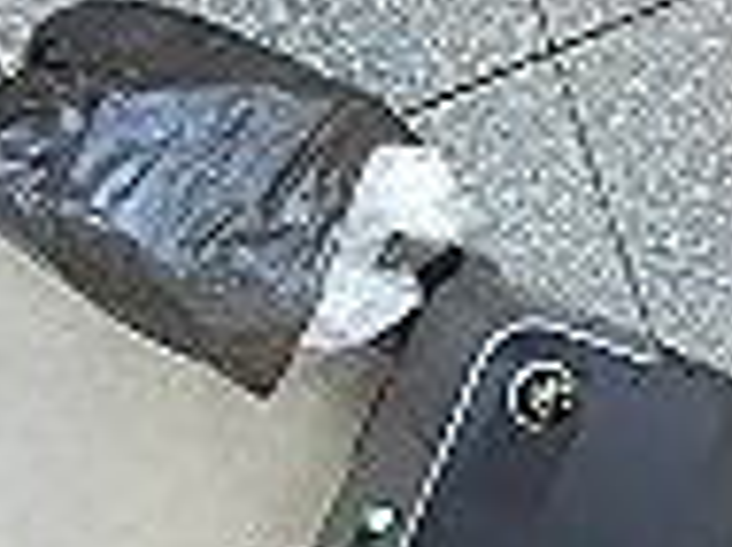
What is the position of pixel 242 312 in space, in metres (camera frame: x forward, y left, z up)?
(0.530, 0.090, -0.029)

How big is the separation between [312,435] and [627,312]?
1.361 feet

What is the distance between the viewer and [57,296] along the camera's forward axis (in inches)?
29.56

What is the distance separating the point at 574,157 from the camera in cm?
82.6

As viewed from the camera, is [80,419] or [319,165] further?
[80,419]

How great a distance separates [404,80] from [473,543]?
500 millimetres

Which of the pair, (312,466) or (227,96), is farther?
(312,466)

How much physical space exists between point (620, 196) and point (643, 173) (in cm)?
4.3

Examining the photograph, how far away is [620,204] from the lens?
0.838 meters

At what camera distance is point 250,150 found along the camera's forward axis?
1.758 feet

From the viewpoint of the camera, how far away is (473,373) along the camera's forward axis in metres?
0.494

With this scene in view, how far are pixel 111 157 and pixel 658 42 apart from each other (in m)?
0.650

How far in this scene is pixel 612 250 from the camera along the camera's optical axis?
84.1 centimetres

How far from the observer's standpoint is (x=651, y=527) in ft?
1.843

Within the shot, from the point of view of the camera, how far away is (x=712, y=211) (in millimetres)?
861

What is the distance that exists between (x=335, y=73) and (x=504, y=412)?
0.441m

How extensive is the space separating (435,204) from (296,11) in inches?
12.81

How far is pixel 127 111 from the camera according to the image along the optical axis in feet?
1.745

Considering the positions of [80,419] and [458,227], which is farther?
[80,419]

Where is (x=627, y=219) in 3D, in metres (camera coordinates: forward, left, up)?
(0.841, -0.325, 0.067)

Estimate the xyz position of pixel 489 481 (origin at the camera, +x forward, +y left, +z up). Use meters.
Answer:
(0.508, -0.091, -0.153)
